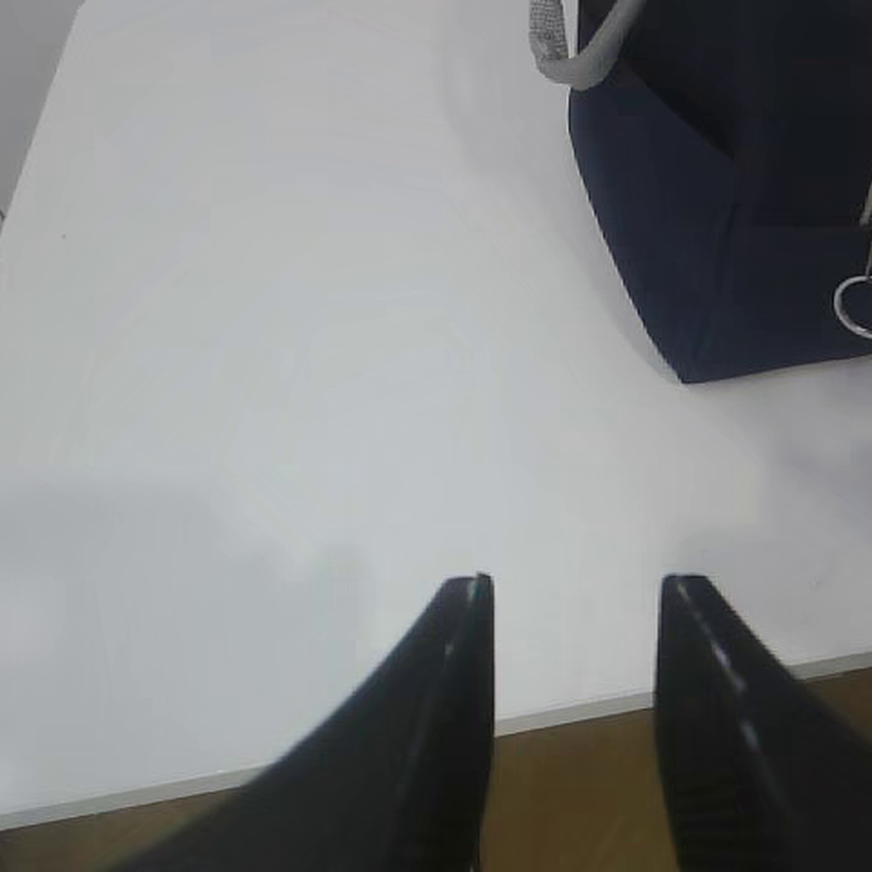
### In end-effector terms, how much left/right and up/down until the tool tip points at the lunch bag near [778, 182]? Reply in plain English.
Roughly 7.5 cm right and 3.4 cm up.

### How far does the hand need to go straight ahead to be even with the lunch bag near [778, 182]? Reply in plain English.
23.5 cm more.

